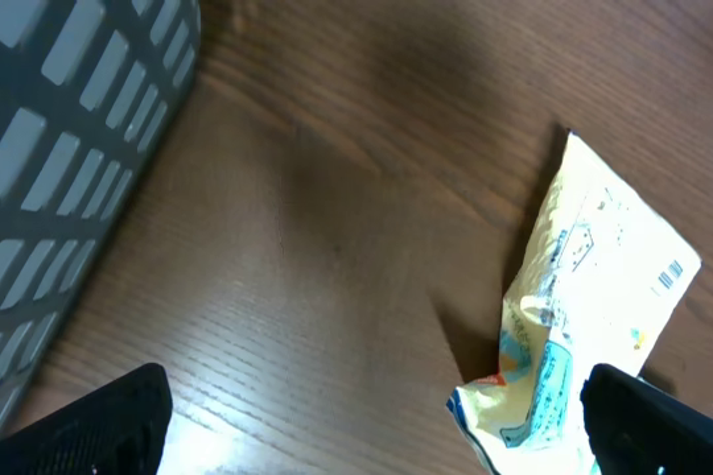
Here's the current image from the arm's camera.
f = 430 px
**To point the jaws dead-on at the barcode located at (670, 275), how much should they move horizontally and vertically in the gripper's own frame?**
Right 18.5 centimetres, down 6.4 centimetres.

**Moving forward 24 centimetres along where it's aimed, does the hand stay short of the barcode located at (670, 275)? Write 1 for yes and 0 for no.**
0

